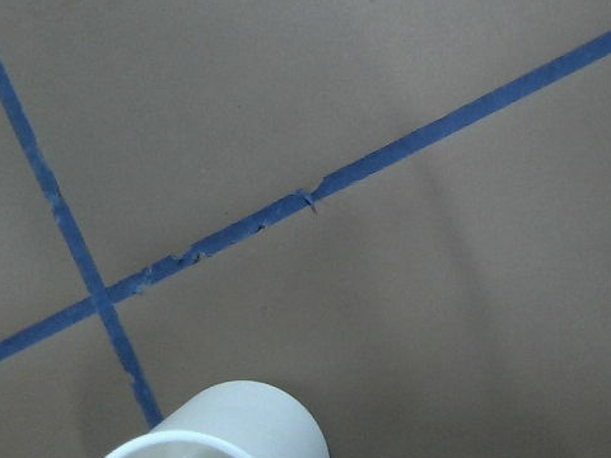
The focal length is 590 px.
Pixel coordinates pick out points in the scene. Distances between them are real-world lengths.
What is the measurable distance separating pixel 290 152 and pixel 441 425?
158 mm

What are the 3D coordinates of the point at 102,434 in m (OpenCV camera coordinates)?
(-0.109, 0.111, 0.332)

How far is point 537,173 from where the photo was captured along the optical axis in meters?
0.28

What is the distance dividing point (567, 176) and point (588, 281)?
5.2 cm

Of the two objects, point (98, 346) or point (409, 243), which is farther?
point (98, 346)

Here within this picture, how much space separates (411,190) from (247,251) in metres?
0.09

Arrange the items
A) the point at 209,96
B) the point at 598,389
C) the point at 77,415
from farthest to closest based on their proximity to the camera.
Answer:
the point at 77,415
the point at 209,96
the point at 598,389

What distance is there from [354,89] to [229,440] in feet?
0.57

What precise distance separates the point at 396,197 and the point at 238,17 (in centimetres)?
12.7

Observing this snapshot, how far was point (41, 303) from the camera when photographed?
13.27 inches

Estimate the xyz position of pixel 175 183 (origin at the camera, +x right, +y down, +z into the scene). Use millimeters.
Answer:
(-70, -24, 319)

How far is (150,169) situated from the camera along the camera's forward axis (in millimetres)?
322

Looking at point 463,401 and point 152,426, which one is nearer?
point 463,401

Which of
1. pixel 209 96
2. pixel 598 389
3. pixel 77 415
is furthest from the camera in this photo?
pixel 77 415

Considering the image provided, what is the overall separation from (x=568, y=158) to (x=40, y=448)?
32.0 cm

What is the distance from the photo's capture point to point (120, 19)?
1.058 feet

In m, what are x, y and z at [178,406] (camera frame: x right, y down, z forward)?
(-0.067, 0.094, 0.323)

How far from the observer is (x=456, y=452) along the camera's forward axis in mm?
295

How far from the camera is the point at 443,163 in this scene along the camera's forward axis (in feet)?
0.95

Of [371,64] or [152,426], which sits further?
[152,426]

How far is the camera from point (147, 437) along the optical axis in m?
0.23

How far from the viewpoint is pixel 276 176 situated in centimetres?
30.8

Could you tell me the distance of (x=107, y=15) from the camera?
324 mm
